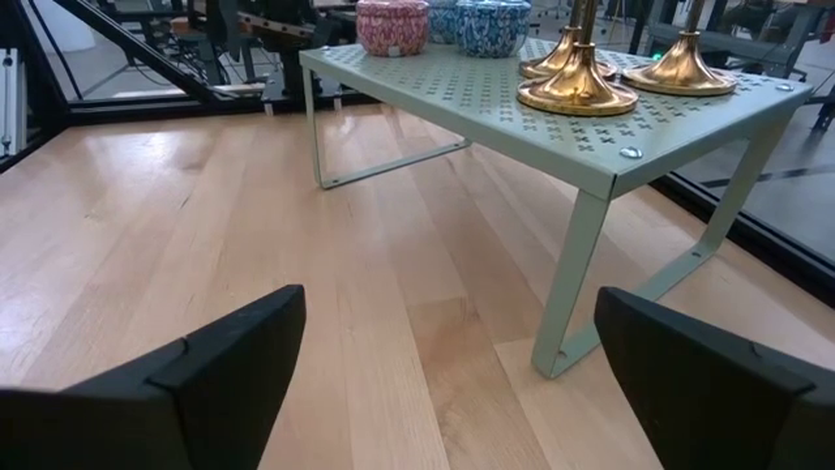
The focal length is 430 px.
How far left/right must the TCP travel to sit in line with the small blue patterned tin @ (493, 20)?
Right by 2.0 in

Guess how far the small blue patterned tin @ (493, 20) is from the lens.
Approximately 13.6 in

How should I move — left/right, up/down — so the gripper aims at the pink tin @ (393, 21)?
Left by 1.2 in, then up by 3.9 in

